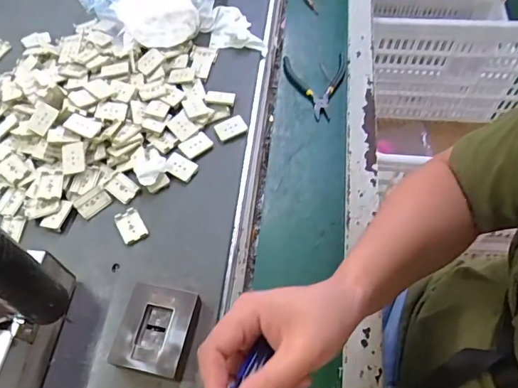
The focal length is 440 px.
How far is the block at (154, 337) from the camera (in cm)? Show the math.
Edges: (166, 287), (144, 373)
Physical span across the view ≈ 8.7 cm
Apparent span = √((166 − 144)² + (373 − 287)²) = 89 px
Depth = focal length × physical span ÷ apparent span = 440 × 8.7 ÷ 89 = 43.0 cm
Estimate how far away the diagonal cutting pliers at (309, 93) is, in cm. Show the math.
Edges: (284, 56), (329, 120)
Physical span across the view ≈ 11.6 cm
Apparent span = √((329 − 284)² + (120 − 56)²) = 78 px
Depth = focal length × physical span ÷ apparent span = 440 × 11.6 ÷ 78 = 65.4 cm
